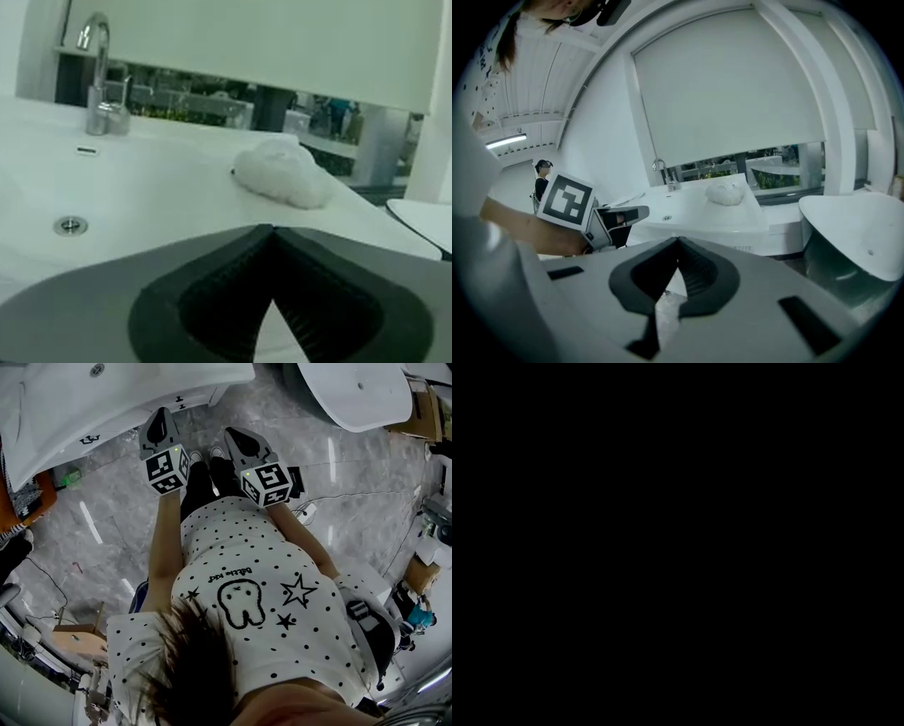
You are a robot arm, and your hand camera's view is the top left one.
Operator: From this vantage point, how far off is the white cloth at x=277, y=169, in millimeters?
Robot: 409 mm
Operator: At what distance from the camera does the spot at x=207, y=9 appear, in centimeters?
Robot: 65.5 cm
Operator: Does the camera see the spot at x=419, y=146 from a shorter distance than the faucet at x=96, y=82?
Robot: no
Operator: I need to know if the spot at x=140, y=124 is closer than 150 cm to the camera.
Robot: yes
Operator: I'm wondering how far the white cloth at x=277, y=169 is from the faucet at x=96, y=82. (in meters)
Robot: 0.423 m
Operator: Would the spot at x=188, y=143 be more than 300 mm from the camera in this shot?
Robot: yes
